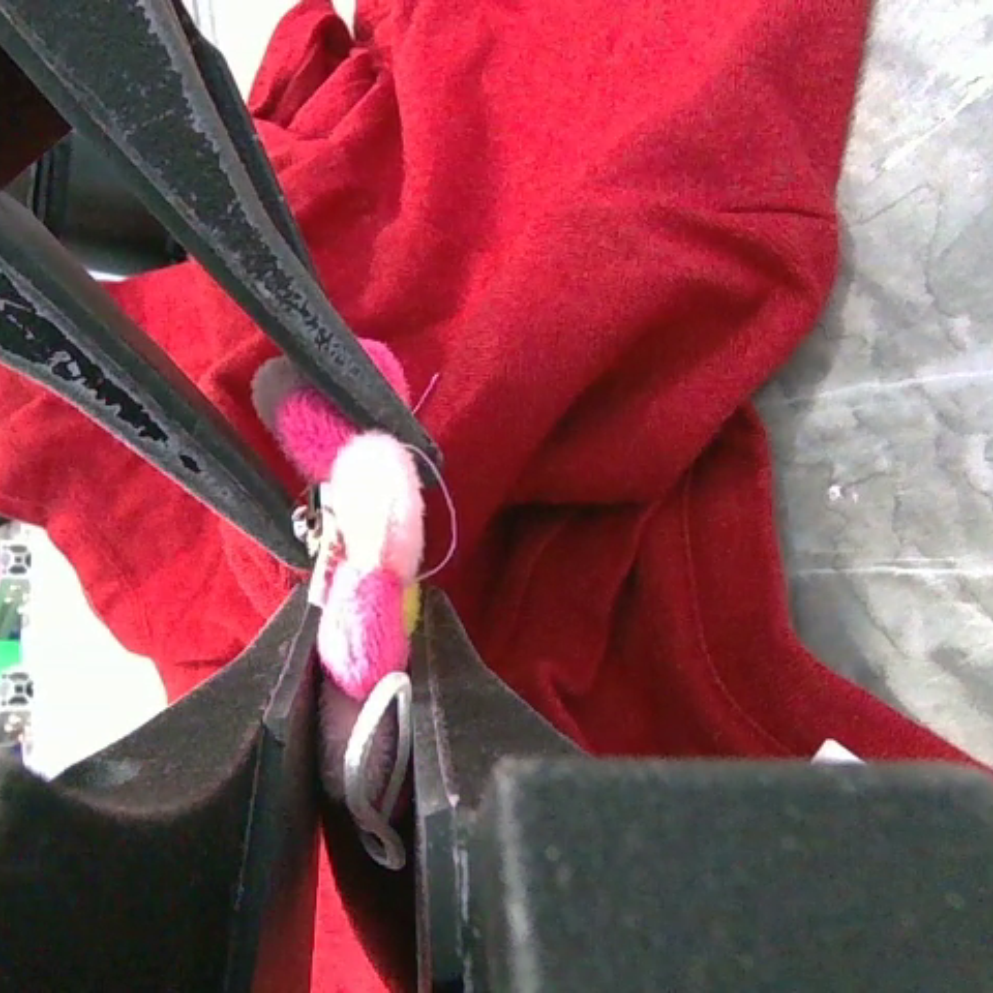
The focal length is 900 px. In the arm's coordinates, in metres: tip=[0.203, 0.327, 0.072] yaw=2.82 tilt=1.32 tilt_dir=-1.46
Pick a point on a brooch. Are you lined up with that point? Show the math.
Brooch: at (367, 540)
Going straight down, the gripper lands at: (563, 614)
Gap right in the image ≈ 0.042 m, ignoring height (the point only appears left of the landing spot because of the viewpoint)
Gap up in the image ≈ 0.003 m
Image right, in the arm's axes = (cos(yaw), sin(yaw)) = (cos(2.82), sin(2.82)) = (-0.949, 0.316)
Image up, in the arm's axes = (-sin(yaw), cos(yaw)) = (-0.316, -0.949)
Move = gap right × image right + gap up × image up = 0.042 × (-0.949, 0.316) + 0.003 × (-0.316, -0.949) = (-0.041, 0.010) m
New position = tip + move = (0.203, 0.327) + (-0.041, 0.010) = (0.162, 0.337) m
Length of the move = √((-0.041)² + 0.010²) = 0.042 m
Lined up (within 0.02 m)? 0.042 ≥ 0.02, so no
